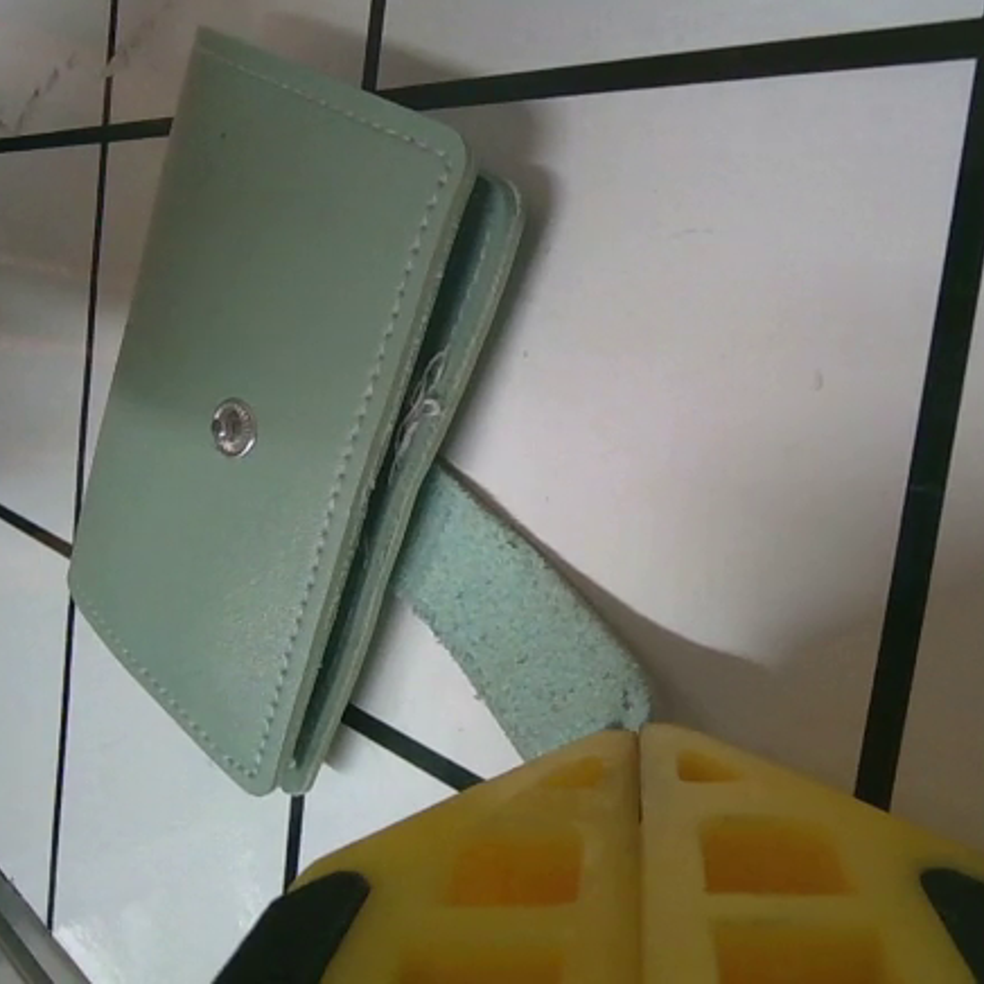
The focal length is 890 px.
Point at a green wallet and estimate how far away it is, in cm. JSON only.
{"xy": [332, 244], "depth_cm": 12.3}
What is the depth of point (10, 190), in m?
0.24
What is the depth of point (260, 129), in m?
0.13
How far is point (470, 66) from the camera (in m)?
0.13
